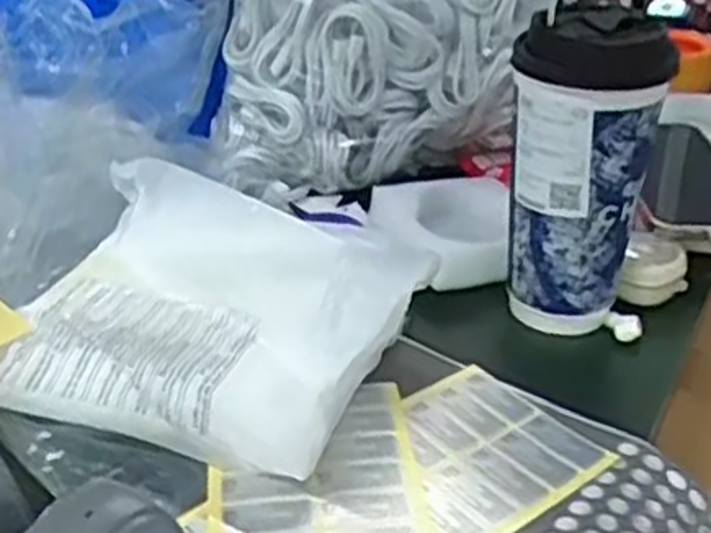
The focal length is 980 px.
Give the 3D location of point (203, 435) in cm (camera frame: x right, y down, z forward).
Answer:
(-7.5, 8.4, 48.3)

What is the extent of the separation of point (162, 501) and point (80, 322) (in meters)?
0.120

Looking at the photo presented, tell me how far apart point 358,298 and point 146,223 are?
6.88 inches

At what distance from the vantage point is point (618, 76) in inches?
20.30

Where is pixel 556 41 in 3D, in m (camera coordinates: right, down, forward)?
(0.104, -0.117, 0.513)

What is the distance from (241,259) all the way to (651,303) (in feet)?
0.865

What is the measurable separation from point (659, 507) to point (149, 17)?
0.457 meters

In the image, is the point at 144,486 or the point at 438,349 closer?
the point at 144,486

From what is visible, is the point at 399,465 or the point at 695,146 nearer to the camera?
the point at 399,465

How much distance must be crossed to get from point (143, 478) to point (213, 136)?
33.0 cm

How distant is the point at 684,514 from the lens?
0.488 meters

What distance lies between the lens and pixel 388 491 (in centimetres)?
48.2

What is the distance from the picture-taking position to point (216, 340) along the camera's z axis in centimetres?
51.9

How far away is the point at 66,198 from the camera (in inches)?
26.39

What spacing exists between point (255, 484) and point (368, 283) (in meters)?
0.122

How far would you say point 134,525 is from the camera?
36.3 centimetres

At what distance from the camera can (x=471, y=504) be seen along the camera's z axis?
47.7 cm

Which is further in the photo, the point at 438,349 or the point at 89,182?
the point at 89,182

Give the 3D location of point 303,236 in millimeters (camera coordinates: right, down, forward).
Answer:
(-32, -18, 598)

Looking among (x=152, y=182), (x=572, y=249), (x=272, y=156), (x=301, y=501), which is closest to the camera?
(x=301, y=501)

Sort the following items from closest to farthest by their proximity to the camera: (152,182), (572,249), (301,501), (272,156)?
(301,501) → (572,249) → (152,182) → (272,156)

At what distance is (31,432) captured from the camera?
19.79 inches

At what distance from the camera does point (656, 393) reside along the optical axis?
603mm
